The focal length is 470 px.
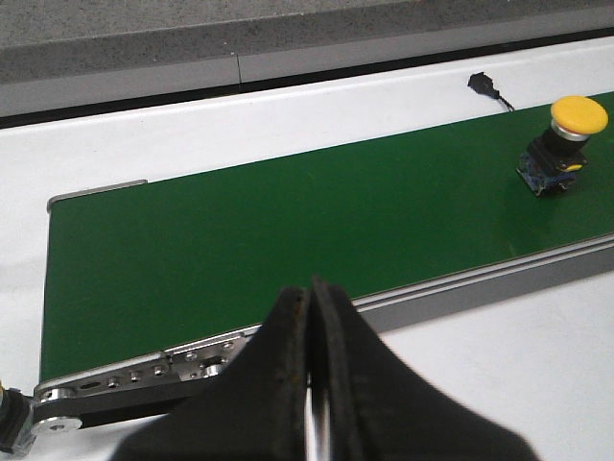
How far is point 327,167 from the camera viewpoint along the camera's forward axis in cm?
40.3

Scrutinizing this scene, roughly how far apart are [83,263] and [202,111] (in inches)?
10.18

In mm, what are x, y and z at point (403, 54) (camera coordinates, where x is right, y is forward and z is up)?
(120, 593, 194)

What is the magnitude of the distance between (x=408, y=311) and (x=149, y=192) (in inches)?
9.08

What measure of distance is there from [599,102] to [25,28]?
1.870 ft

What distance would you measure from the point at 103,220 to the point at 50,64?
221 millimetres

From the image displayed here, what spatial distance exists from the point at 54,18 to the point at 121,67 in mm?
79

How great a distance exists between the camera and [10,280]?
408 millimetres

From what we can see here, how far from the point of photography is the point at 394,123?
0.538 meters

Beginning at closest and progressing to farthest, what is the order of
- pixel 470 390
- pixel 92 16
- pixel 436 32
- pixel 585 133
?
1. pixel 585 133
2. pixel 470 390
3. pixel 92 16
4. pixel 436 32

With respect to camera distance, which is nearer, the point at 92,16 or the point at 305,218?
the point at 305,218

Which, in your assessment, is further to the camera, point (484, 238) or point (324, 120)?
point (324, 120)

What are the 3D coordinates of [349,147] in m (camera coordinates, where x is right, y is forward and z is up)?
(0.037, 0.418, 0.055)

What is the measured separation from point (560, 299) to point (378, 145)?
0.204 metres

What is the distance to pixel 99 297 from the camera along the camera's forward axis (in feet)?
1.071

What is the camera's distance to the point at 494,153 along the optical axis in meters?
0.414

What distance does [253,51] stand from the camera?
53.0cm

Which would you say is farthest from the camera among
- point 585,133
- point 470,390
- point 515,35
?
point 515,35

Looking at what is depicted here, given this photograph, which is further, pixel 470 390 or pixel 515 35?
pixel 515 35

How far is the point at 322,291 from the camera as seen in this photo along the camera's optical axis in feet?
0.346

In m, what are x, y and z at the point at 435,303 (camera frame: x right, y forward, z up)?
(0.101, 0.374, -0.074)

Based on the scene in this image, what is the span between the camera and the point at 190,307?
1.057 ft

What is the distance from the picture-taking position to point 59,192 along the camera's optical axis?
18.49 inches
